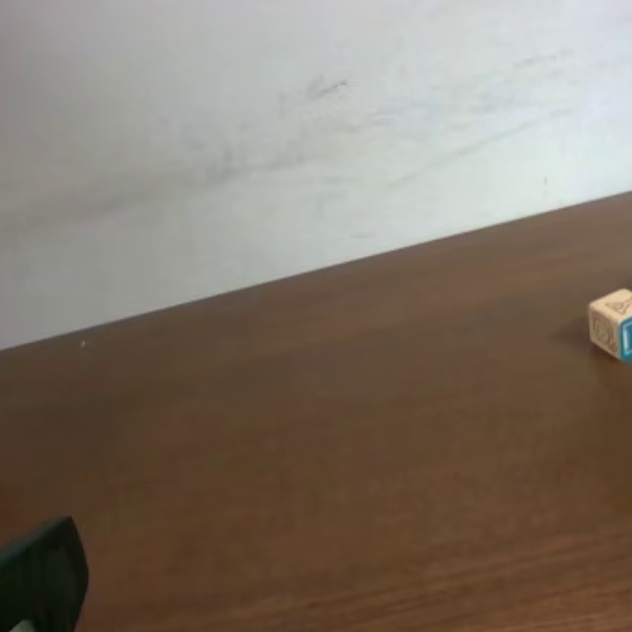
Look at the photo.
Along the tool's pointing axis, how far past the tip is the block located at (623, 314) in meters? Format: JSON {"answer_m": 0.270}
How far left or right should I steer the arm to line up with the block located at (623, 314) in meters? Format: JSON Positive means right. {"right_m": 0.152}
